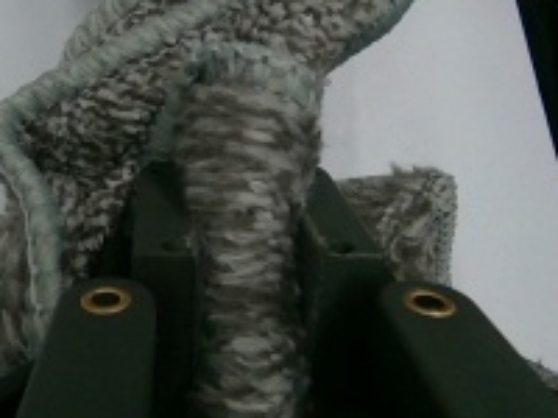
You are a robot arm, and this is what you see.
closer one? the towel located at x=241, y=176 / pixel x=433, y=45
The towel located at x=241, y=176.
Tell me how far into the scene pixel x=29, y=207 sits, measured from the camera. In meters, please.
Approx. 0.103 meters.
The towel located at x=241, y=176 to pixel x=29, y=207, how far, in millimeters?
Approx. 42 millimeters.
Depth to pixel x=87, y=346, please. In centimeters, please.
Approx. 6.3 centimeters.
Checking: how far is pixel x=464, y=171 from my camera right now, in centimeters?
Approx. 19.4 centimeters.
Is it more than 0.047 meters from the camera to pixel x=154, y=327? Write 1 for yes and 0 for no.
1
